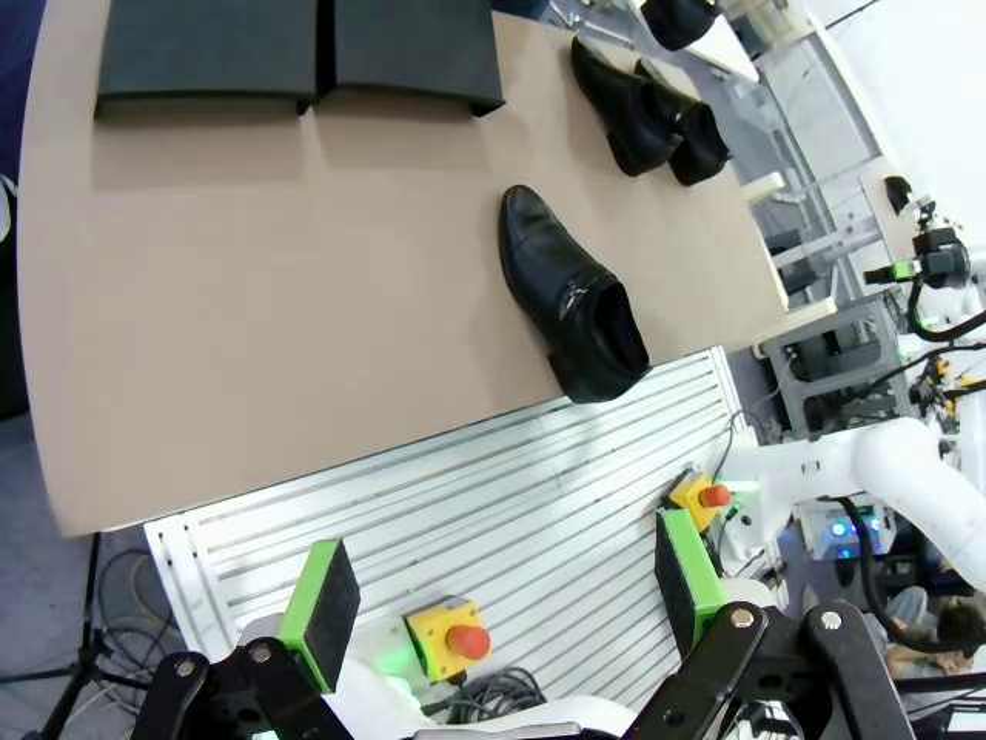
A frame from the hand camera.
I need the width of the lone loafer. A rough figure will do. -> Approx. 4 inches
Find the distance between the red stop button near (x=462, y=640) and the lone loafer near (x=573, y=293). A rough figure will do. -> Approx. 15 inches
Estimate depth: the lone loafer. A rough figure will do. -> Approx. 23 inches
